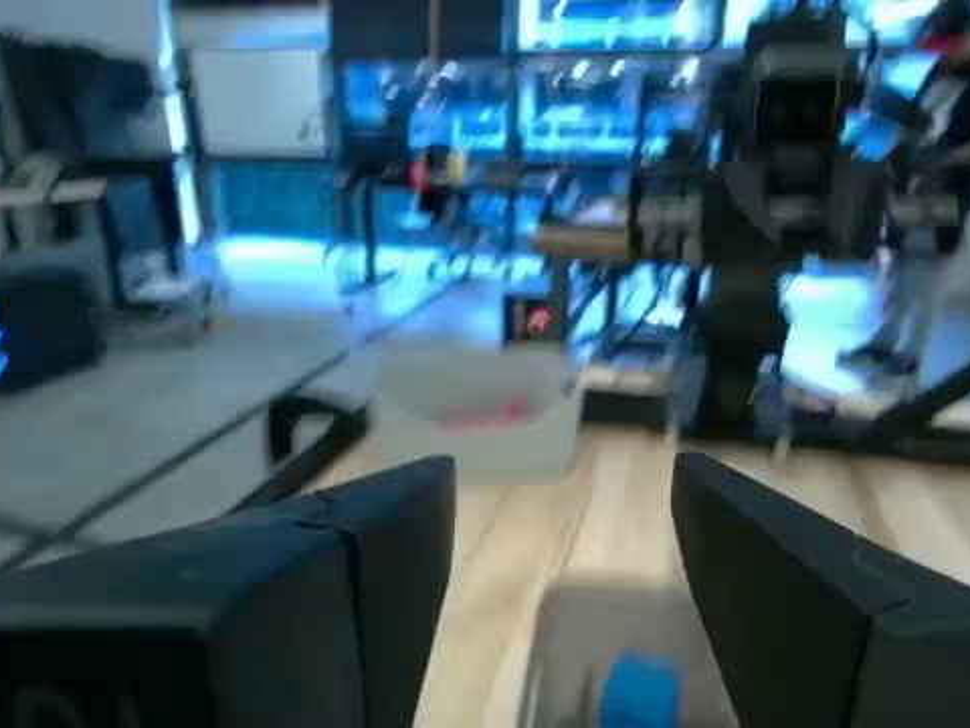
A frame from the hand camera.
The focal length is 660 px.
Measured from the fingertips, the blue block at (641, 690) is 8.9 inches away.
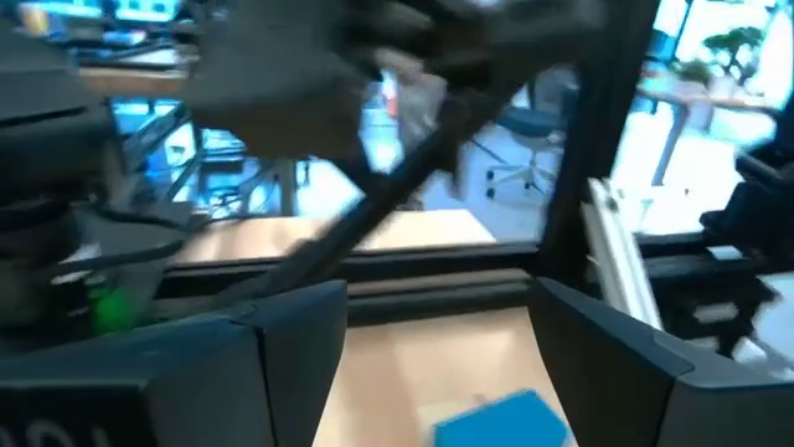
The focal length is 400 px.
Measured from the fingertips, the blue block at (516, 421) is 4.6 inches away.
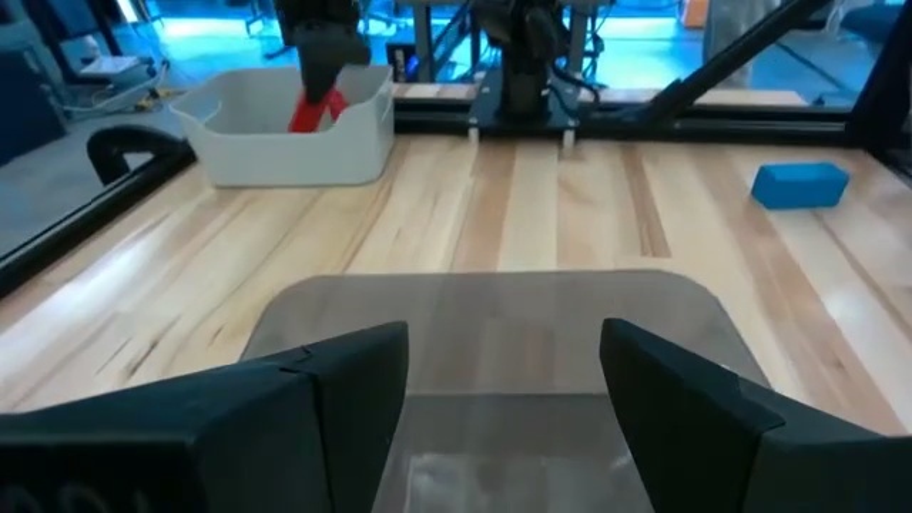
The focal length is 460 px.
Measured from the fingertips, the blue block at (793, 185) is 15.6 inches away.
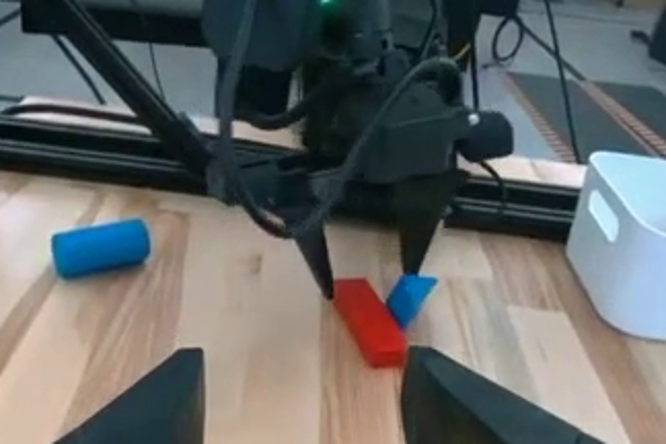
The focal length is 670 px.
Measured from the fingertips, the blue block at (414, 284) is 13.4 inches away.
